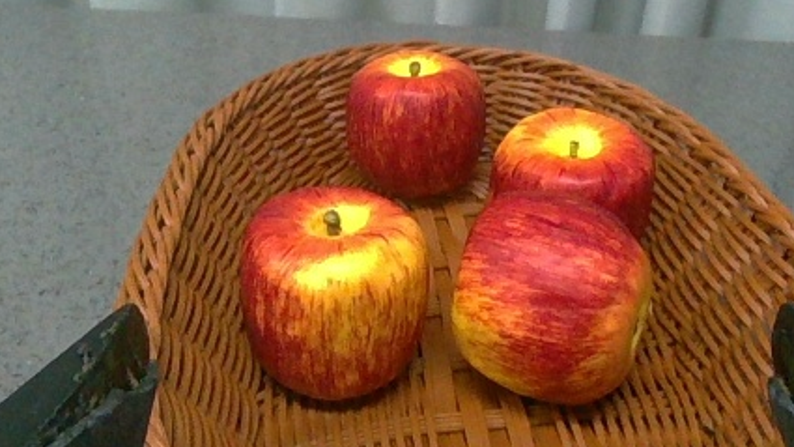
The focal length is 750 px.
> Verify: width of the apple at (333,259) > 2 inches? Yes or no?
Yes.
